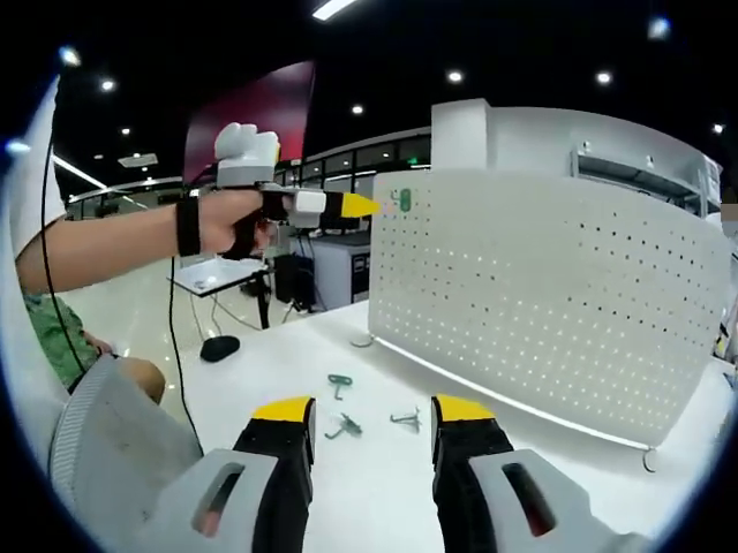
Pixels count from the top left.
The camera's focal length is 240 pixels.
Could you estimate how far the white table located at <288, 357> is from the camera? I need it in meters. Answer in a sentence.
I'd say 0.465 metres.
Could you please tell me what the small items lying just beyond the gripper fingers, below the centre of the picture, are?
They are small hooks.
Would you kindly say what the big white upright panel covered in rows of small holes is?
It is a pegboard.
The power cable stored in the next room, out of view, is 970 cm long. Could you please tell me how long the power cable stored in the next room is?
970 cm
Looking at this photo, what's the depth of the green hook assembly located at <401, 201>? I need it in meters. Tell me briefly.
About 0.440 metres from the camera.
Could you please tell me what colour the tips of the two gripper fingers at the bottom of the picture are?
They are yellow.
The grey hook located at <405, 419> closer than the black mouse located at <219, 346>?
yep
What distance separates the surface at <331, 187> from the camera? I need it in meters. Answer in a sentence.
It's roughly 4.873 metres from the lens.
